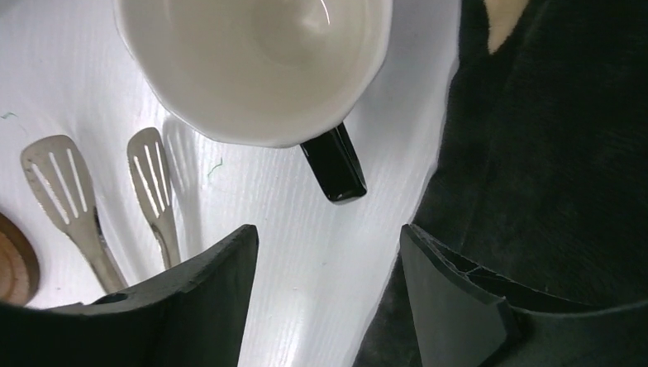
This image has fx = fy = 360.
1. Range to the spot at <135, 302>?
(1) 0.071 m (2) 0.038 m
1
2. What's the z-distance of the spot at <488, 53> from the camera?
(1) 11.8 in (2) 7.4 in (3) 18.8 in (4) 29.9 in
2
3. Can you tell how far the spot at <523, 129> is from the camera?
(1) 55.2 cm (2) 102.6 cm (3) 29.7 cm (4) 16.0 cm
4
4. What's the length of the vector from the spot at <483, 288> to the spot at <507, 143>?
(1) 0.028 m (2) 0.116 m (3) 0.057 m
2
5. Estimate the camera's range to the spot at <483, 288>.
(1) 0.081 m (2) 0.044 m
1
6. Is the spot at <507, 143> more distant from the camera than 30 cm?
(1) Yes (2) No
2
